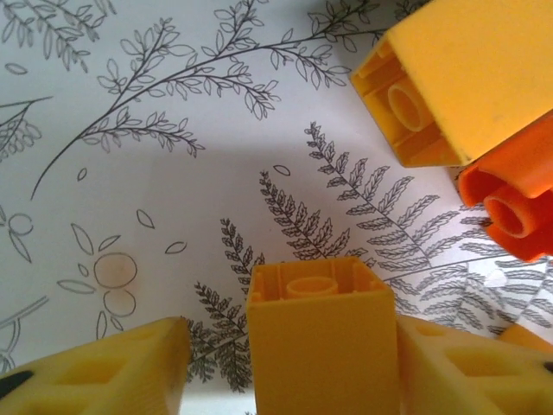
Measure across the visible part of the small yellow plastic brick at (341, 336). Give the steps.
Physical span: about 3.1 cm
Endpoints: (249, 338), (396, 335)
Span in pixels = sqrt((396 - 249)^2 + (338 - 335)^2) = 147 px
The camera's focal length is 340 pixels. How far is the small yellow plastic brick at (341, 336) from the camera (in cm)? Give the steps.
Distance = focal length * physical span / span in pixels = 340 * 3.1 / 147 = 7.2 cm
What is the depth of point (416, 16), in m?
0.066
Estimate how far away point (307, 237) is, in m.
0.101
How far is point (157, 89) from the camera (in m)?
0.096
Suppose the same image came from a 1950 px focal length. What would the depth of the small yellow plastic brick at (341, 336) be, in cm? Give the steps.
Distance = focal length * physical span / span in pixels = 1950 * 3.1 / 147 = 41.1 cm
